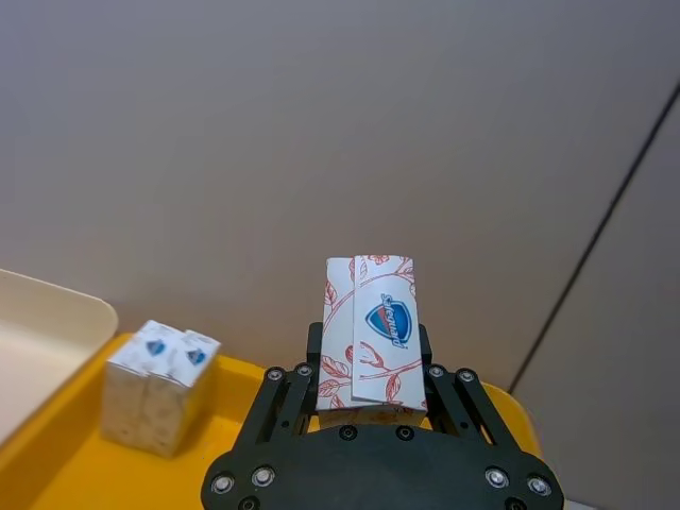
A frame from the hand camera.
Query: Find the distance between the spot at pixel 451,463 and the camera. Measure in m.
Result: 0.113 m
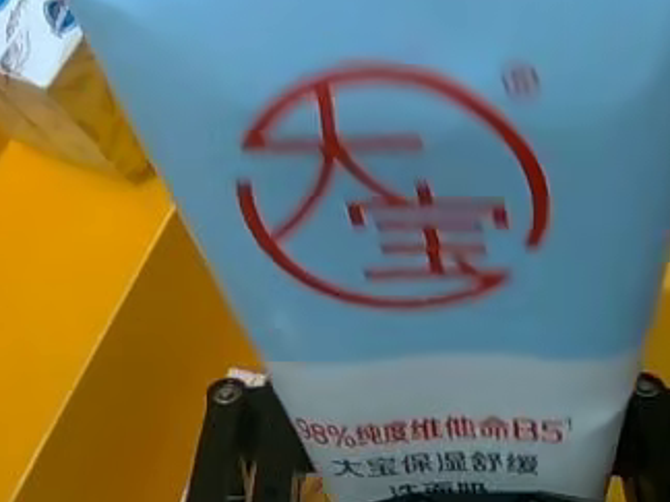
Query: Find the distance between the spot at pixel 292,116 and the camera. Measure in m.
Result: 0.084 m
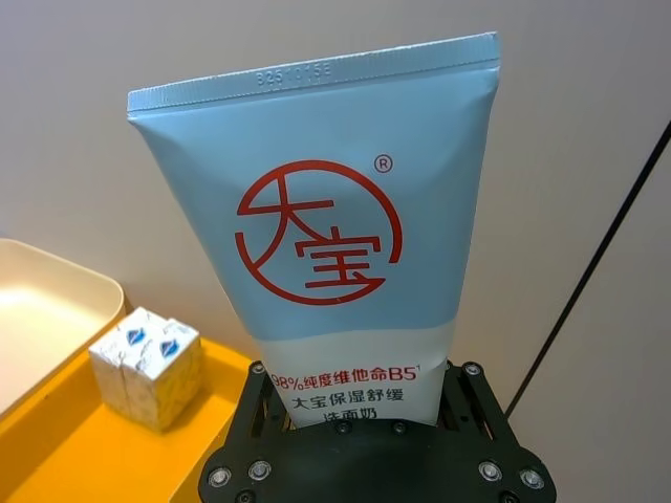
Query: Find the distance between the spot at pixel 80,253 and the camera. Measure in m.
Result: 0.462 m
